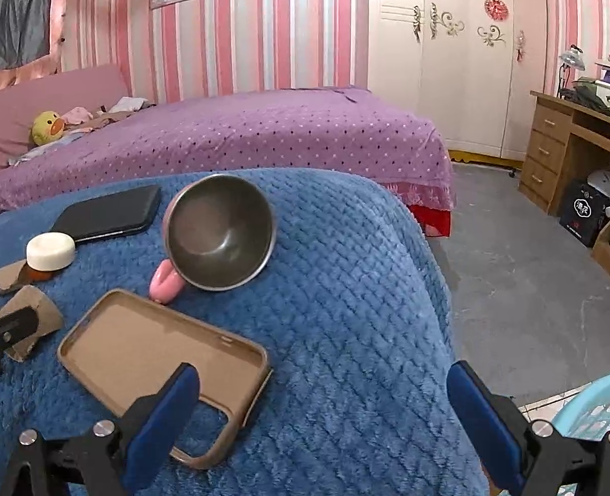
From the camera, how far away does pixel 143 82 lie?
2429 mm

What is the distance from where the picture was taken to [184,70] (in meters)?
2.410

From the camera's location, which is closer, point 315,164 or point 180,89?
point 315,164

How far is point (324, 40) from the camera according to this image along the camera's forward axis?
2.303 metres

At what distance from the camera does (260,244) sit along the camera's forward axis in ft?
0.756

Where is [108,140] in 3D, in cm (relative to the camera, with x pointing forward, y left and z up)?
(104.0, 81.1, 45.7)

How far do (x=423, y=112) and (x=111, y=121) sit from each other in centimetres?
228.0

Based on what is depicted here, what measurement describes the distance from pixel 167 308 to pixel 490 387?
78.3cm

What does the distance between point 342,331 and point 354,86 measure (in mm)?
2623

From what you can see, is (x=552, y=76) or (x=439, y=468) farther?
(x=552, y=76)

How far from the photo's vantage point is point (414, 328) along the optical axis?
18.0 cm

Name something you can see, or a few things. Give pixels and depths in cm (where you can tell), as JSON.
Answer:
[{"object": "walls", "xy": [230, 44], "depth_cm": 230.8}, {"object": "pink headboard", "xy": [34, 99]}, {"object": "large bed", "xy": [230, 140], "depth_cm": 86.7}, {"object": "wooden desk", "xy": [572, 144], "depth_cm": 122.4}, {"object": "cream wardrobe", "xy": [462, 48], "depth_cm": 175.8}, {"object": "yellow duck toy", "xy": [46, 126]}]

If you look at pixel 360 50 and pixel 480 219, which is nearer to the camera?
pixel 480 219

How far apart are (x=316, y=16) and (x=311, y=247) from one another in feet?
9.240

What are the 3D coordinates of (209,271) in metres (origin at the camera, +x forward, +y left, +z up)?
(0.222, 0.071, -0.016)

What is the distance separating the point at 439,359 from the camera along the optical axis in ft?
0.537

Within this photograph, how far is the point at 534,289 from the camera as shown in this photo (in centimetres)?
93.4

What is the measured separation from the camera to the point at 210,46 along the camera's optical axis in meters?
2.301
